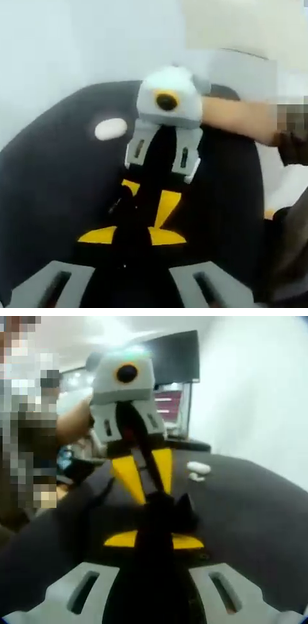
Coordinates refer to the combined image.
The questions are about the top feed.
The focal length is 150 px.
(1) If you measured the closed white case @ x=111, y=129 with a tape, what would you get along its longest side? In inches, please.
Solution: 2.5 in
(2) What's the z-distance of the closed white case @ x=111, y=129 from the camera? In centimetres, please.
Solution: 28.1 cm
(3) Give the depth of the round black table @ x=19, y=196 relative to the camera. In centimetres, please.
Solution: 22.2 cm
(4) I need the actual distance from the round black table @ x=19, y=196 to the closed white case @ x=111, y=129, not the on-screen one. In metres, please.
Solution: 0.221 m
